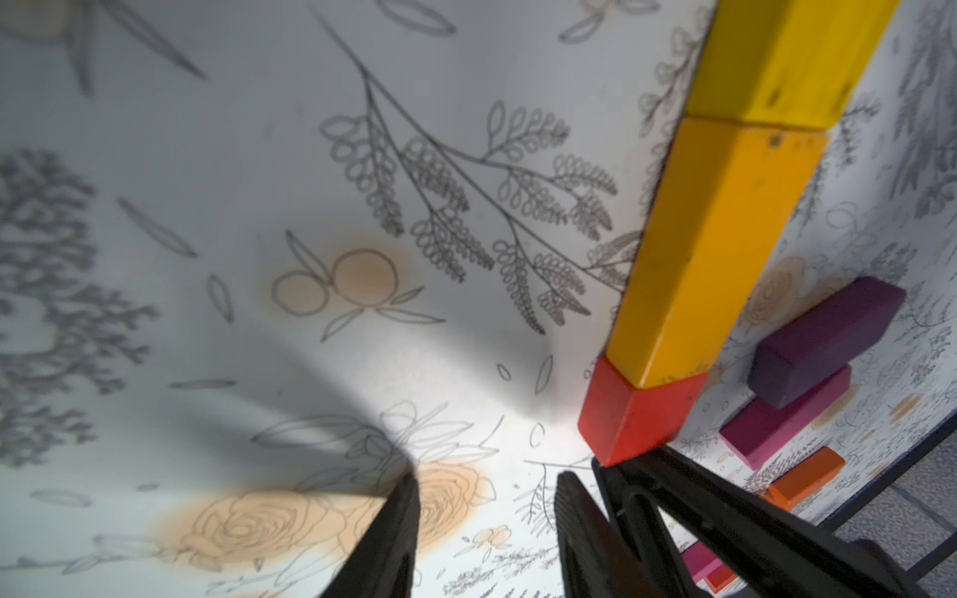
<question>Should the hand be moved left or right to match up with the orange rectangular block @ <822, 466>?</question>
<answer>right</answer>
<question>How far does the TCP still need to travel forward to reach the level of the orange rectangular block @ <822, 466>, in m?</question>
<answer>0.119</answer>
<question>Please say if the dark purple rectangular block @ <805, 352> is on the left or right of the tool.</question>
<answer>right</answer>
<question>How far am I from the red rectangular block @ <629, 420>, measured at the fingertips, in m?</question>
<answer>0.045</answer>
<question>Along the tool's pointing axis, how far past the tip is the dark purple rectangular block @ <805, 352>, in m?</question>
<answer>0.044</answer>
